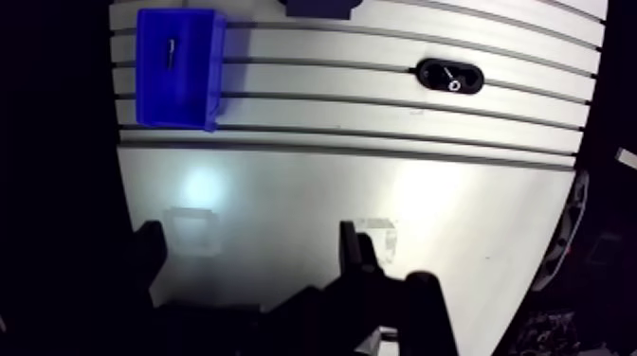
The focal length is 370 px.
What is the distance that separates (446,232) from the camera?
0.597 metres

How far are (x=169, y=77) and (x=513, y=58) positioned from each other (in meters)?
0.514

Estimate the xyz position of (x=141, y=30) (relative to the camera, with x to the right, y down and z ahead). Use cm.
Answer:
(-21.3, -19.4, 38.1)

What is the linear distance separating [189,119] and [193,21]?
14.0 centimetres

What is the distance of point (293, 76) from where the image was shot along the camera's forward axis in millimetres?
486

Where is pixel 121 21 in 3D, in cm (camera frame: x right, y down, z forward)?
(-28.2, -24.4, 43.6)

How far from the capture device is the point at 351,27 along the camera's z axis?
1.509ft

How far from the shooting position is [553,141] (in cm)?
52.8

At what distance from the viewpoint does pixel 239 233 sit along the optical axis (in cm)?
59.0

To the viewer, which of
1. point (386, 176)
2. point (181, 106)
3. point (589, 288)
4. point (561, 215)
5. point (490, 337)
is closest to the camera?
point (181, 106)

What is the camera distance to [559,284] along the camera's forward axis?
2.028 meters

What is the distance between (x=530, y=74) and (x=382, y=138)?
0.266 metres

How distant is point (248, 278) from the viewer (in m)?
0.637

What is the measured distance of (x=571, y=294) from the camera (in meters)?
2.087

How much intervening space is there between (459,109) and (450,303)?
1.299 ft

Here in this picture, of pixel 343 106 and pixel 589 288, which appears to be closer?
pixel 343 106

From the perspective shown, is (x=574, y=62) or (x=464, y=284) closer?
(x=574, y=62)

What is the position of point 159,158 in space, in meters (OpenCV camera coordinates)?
(-0.240, -0.045, 0.526)

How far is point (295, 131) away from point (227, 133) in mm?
101

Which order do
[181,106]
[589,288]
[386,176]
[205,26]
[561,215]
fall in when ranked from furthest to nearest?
[589,288] → [561,215] → [386,176] → [181,106] → [205,26]

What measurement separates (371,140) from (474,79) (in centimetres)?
17.8

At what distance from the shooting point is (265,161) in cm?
53.2

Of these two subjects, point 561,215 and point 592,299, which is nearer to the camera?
point 561,215
